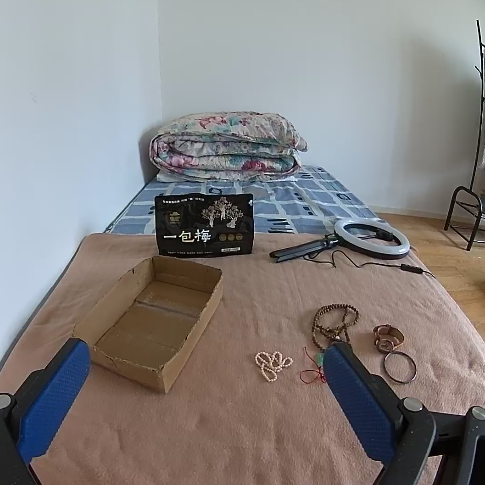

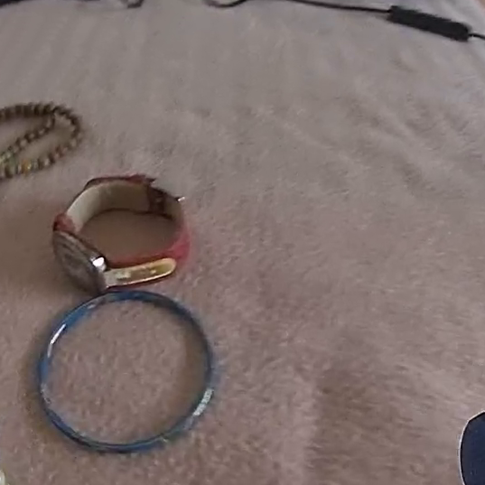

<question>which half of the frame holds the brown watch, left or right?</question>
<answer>Left.</answer>
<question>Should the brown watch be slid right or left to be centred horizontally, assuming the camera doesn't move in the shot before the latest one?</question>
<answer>Left.</answer>
